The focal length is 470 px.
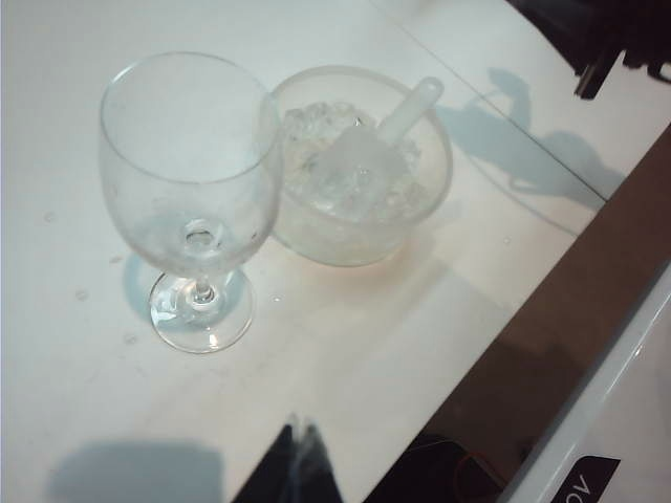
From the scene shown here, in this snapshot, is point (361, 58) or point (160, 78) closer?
point (160, 78)

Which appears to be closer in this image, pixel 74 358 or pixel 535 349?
pixel 74 358

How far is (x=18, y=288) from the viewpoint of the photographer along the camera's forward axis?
32.7 centimetres

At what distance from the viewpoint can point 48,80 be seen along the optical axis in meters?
0.409

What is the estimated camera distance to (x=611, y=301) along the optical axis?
145.4 centimetres

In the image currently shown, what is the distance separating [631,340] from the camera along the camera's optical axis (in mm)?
449

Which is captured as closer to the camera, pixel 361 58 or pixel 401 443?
pixel 401 443

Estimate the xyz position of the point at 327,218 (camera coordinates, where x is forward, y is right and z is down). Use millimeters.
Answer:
(325, -11, -24)

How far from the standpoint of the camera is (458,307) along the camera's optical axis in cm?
39.7

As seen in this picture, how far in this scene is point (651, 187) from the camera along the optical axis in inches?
67.81

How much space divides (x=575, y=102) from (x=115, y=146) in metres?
0.533

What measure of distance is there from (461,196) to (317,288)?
0.573ft

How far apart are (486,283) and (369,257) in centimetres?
11.0

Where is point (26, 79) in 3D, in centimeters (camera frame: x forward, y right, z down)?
(40.4, -27.0, -14.8)

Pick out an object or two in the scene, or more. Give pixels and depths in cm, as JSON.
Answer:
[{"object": "dark label", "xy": [584, 485], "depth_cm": 37.5}]

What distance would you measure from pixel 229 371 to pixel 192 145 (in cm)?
17.2

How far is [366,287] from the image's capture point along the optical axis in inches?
15.24

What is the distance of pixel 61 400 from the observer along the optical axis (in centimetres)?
30.2
